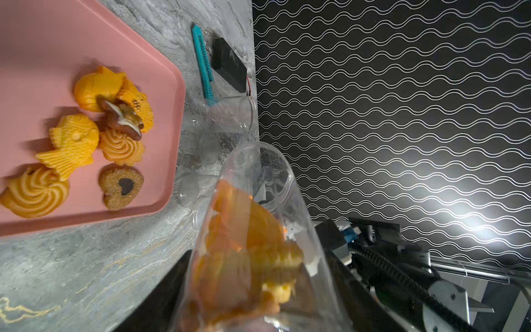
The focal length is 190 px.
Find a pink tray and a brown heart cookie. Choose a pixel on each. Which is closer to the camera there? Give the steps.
Pink tray: pixel (61, 37), depth ≈ 17.7 cm
Brown heart cookie: pixel (120, 181), depth ≈ 22.8 cm
Compare the depths: 17.7 < 22.8
Closer to the camera: pink tray
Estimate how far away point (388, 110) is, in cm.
63.5
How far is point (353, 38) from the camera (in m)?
0.619
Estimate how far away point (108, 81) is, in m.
0.205
